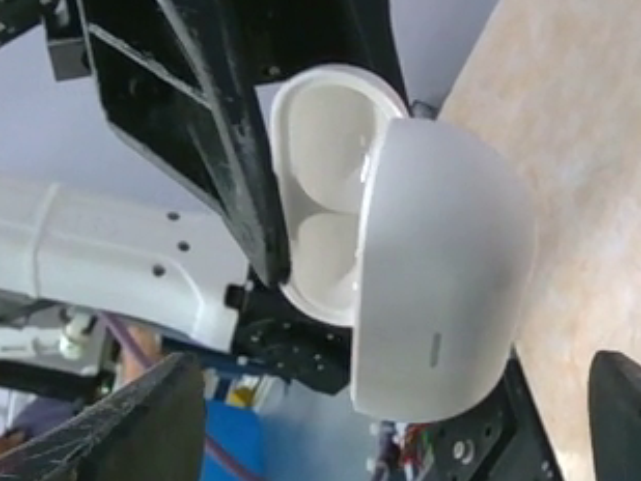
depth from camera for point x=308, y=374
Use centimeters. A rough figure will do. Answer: Point x=308, y=374 sits about 52 cm away.
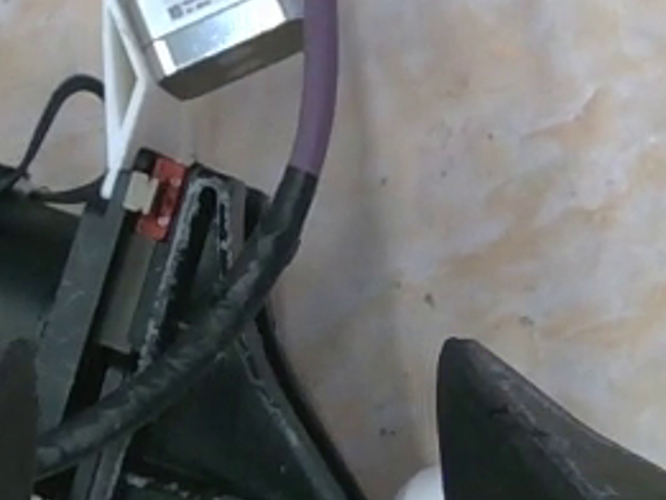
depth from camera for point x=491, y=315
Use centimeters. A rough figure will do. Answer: Point x=491, y=315 sits about 32 cm away.
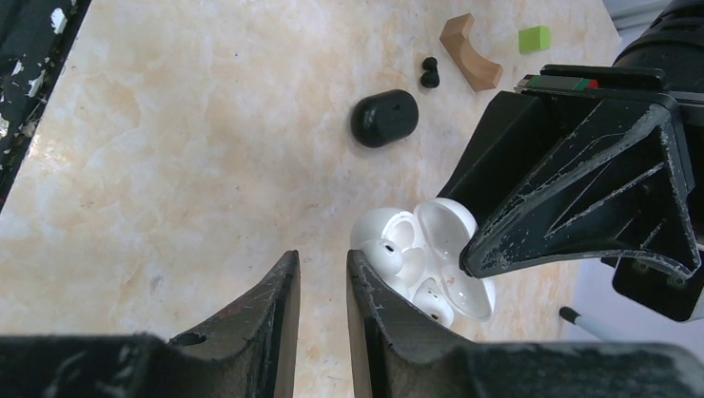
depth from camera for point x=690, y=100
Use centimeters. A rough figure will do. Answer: Point x=690, y=100 sits about 14 cm away.
